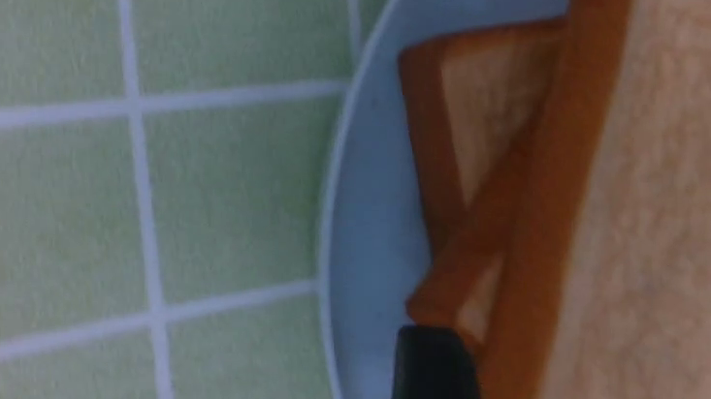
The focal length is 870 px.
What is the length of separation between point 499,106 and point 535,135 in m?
0.017

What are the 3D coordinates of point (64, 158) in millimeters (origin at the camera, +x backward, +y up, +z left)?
(-158, 8, 54)

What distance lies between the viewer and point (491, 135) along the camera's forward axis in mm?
177

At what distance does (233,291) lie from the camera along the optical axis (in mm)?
176

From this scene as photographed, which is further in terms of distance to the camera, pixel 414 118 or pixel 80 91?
pixel 414 118

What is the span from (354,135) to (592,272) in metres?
0.054

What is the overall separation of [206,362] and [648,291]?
0.084 metres

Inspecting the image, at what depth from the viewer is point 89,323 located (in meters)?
0.162

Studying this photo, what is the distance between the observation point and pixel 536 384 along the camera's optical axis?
0.494 ft

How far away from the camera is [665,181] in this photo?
158 mm

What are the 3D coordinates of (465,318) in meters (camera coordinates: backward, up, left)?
(-0.163, -0.022, -0.020)

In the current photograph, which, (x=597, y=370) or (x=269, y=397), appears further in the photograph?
(x=269, y=397)

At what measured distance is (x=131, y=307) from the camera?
166 mm

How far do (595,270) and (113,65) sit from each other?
0.308 feet

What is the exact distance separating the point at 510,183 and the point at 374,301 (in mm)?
38

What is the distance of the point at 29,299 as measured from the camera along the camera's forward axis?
0.157 metres

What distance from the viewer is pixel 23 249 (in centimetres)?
15.6

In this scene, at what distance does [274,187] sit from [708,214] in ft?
0.267

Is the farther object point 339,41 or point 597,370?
point 339,41

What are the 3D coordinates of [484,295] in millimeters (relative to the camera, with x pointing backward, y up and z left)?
(-163, -18, -23)

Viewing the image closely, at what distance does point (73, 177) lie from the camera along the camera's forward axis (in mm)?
159
